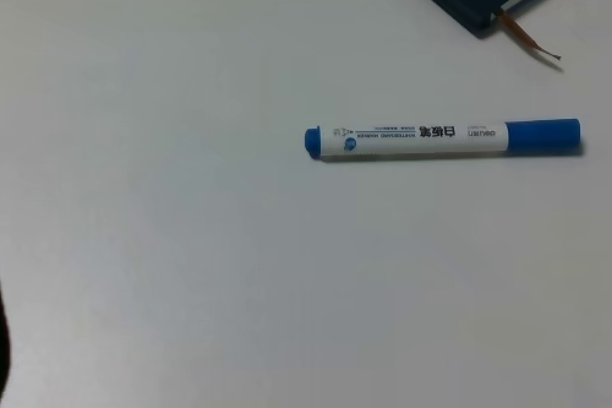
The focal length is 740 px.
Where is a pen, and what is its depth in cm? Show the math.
Pixel: (537, 137)
Edge pixels: (305, 144), (579, 135)
Apparent span = sqrt((579 - 305)**2 + (144 - 135)**2) = 274 px
Actual span ~ 14.2 cm
Distance from the camera = focal length * actual span / apparent span = 740 * 14.2 / 274 = 38.4 cm
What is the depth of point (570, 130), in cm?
38.7
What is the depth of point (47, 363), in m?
0.108
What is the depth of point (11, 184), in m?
0.384
